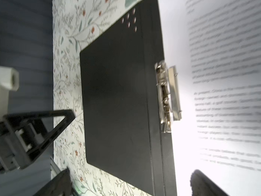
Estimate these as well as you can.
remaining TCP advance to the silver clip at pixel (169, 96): 10.7cm
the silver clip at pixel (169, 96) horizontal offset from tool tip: 5.6cm right
